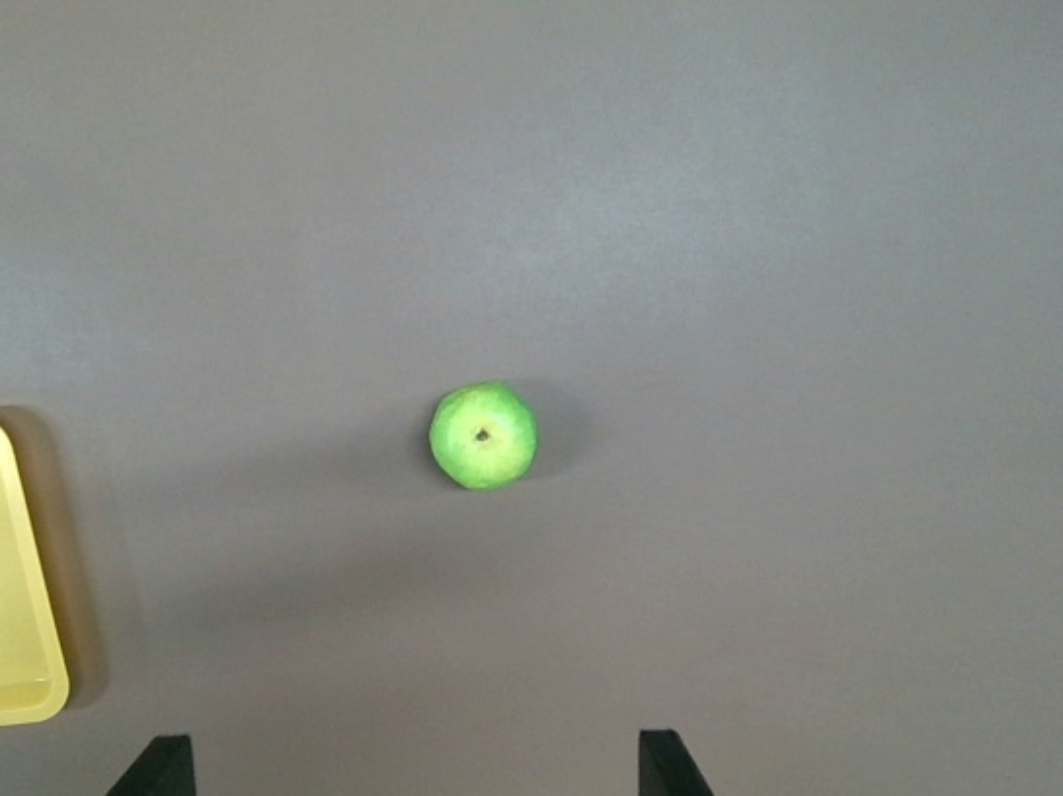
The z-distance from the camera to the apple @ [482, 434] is 52 centimetres.
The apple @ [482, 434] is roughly 7 centimetres across.
